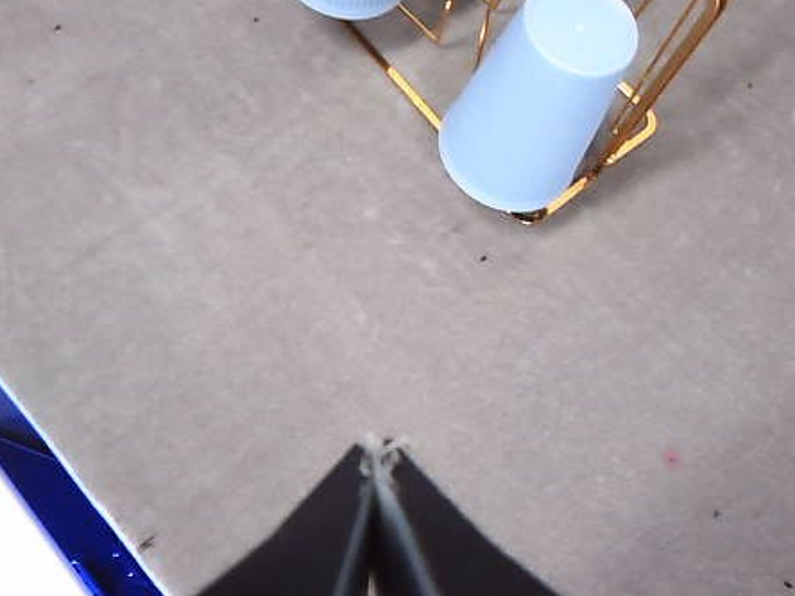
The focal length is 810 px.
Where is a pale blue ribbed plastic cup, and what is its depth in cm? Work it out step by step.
Position in the image: (518, 131)
Endpoints: (482, 63), (598, 123)
Span in pixels = √((598 − 482)² + (123 − 63)²) = 131 px
Physical span ≈ 6.5 cm
Depth = focal length × physical span ÷ span in pixels = 810 × 6.5 ÷ 131 = 40.2 cm
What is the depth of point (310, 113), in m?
0.51
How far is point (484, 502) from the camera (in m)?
0.44
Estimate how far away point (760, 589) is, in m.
0.45
